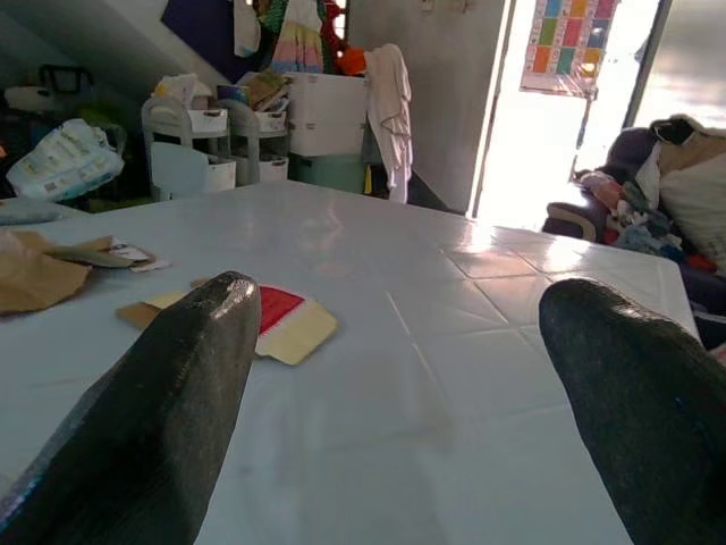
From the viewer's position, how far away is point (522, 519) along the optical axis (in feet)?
0.802

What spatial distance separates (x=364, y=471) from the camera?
26.4cm

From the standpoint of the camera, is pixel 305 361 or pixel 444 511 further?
pixel 305 361

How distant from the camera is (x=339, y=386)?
1.096 feet

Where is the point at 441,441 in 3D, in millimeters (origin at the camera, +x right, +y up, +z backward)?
(50, -112, -293)

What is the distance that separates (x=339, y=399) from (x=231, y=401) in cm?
24.8

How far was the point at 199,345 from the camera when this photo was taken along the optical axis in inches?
2.75

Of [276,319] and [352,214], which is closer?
[276,319]

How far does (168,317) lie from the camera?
0.077 m

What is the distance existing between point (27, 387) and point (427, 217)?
667 mm

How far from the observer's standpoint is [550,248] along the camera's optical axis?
2.388 feet

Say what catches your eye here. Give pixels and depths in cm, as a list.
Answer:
- carton (277,323): 38.3 cm

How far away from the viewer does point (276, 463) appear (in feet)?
0.863

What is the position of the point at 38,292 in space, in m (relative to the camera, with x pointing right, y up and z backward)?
(-0.283, -0.024, -0.401)

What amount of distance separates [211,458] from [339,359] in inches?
11.61

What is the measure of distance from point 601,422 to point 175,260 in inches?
20.36

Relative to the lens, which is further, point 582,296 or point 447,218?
point 447,218

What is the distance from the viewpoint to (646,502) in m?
0.069
